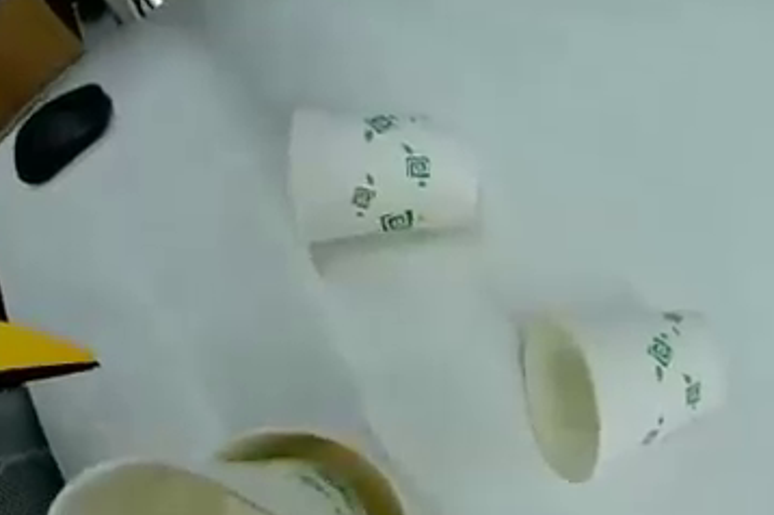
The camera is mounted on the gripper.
- A horizontal scan of the image sees the paper cup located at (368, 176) before the black mouse. At which edge, right or left, does the scan finish?
= left
- Is it true or false that the black mouse lies on the side of the paper cup opposite the right?
= true
- Would the black mouse need a longer hook than the paper cup to pull it in to the camera?
= yes
